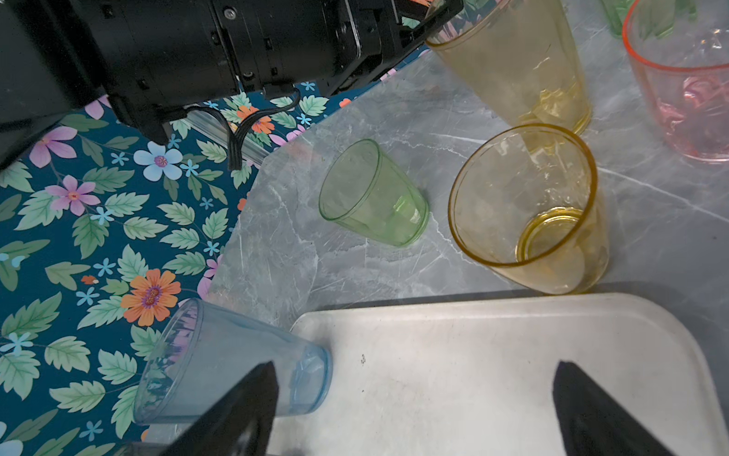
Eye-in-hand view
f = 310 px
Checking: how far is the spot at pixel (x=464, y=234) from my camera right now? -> 18.3 cm
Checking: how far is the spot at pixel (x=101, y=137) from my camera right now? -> 71.4 cm
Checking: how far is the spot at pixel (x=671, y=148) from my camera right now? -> 17.9 cm
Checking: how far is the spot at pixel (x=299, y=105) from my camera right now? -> 70.9 cm
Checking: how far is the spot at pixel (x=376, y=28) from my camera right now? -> 15.5 cm
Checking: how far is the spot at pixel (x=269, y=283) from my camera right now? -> 53.2 cm
